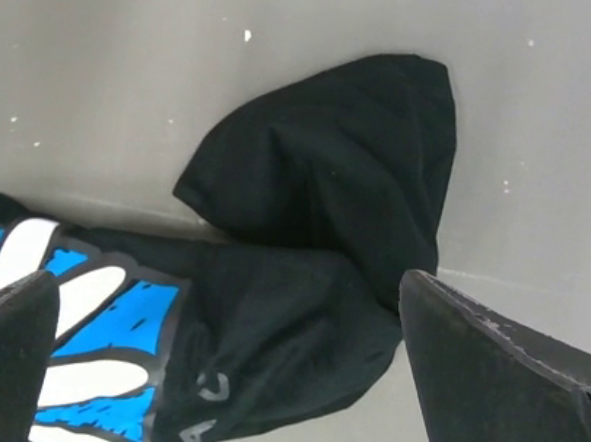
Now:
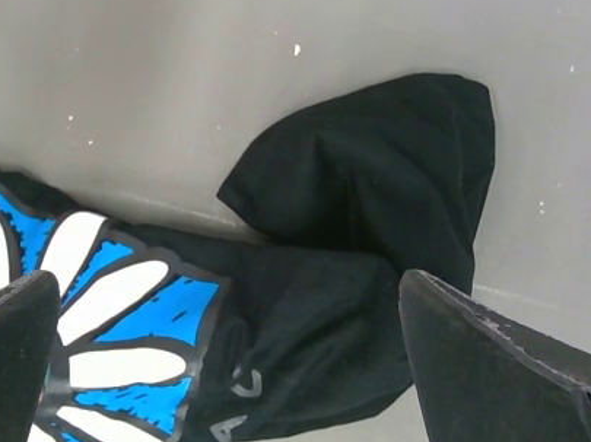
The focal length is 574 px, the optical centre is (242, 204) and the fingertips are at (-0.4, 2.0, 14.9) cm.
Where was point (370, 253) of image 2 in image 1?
[330, 250]
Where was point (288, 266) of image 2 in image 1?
[248, 266]
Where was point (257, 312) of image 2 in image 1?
[219, 316]
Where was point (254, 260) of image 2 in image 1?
[214, 261]
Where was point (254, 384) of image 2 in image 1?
[221, 387]
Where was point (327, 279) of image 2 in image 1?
[289, 278]
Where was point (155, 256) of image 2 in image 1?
[111, 261]
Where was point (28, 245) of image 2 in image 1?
out of view
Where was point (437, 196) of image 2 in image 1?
[396, 186]
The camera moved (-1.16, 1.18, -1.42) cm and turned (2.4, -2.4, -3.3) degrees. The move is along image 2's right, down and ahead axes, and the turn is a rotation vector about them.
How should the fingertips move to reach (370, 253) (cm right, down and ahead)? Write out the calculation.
In image 1: (330, 250)
Lens distortion: small
Without the rotation = (330, 250) rotated by (-2.4, 2.4, 3.3) degrees = (352, 280)
Parallax in y = 280 - 253 = 27 px
Pixels from centre = 280 - 204 = 76 px
Depth = (focal length * move down - pixels from centre * move ahead) / parallax = (574 * 1.18 - 76 * (-1.42)) / 27 = (677.32 - (-107.92)) / 27 = 785.24 / 27 = 29.1 cm
Right of the camera = (x - centre x) * depth / focal length = (370 - 242) * 29.1 / 574 = 6.5 cm
Down from the camera = (y - centre y) * depth / focal length = (253 - 204) * 29.1 / 574 = 2.5 cm
Offset = (right, down, depth) - fingertips = (6.5, 2.5, 29.1) - (-0.4, 2.0, 14.9) = (6.9, 0.5, 14.2) cm
Would the fingertips close on that exact spot? no
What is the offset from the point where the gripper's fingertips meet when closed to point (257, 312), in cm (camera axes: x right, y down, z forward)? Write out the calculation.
In image 1: (219, 316)
Lens distortion: small
Without the rotation = (219, 316) rotated by (-2.4, 2.4, 3.3) degrees = (236, 340)
Parallax in y = 340 - 312 = 28 px
Pixels from centre = 340 - 204 = 136 px
Depth = (focal length * move down - pixels from centre * move ahead) / parallax = (574 * 1.18 - 136 * (-1.42)) / 28 = (677.32 - (-193.12)) / 28 = 870.44 / 28 = 31.1 cm
Right of the camera = (x - centre x) * depth / focal length = (257 - 242) * 31.1 / 574 = 0.8 cm
Down from the camera = (y - centre y) * depth / focal length = (312 - 204) * 31.1 / 574 = 5.9 cm
Offset = (right, down, depth) - fingertips = (0.8, 5.9, 31.1) - (-0.4, 2.0, 14.9) = (1.2, 3.9, 16.2) cm
Would the fingertips close on that exact spot? no
